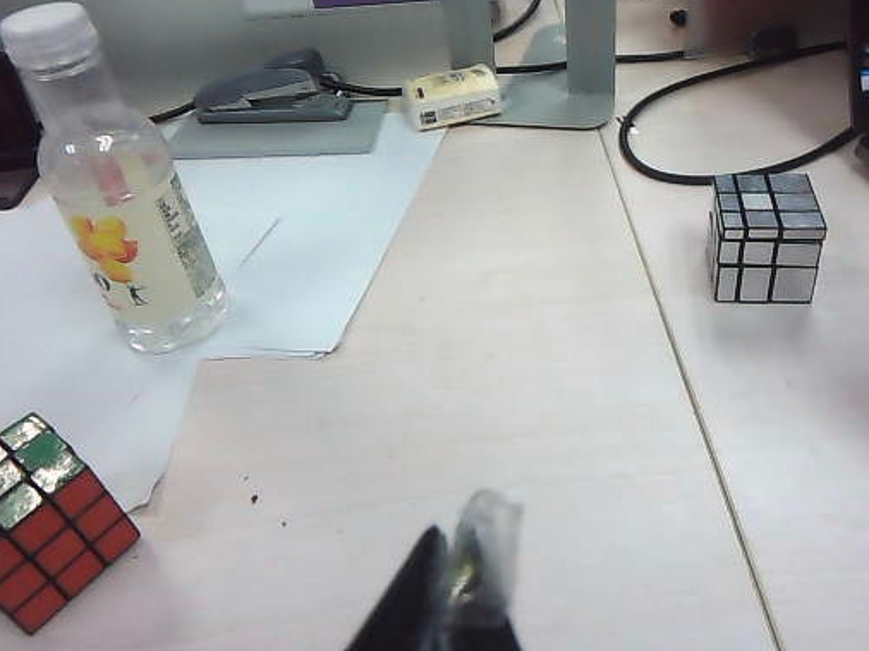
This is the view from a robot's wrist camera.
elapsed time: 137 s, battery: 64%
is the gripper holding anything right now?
no, nothing

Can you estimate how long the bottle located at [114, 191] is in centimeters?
20.3cm

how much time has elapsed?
137 s

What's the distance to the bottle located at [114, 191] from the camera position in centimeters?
41.4cm

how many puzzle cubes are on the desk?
two

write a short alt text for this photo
A gripper reaches over a pale desk with puzzle cubes, a drink bottle, papers and a stapler.

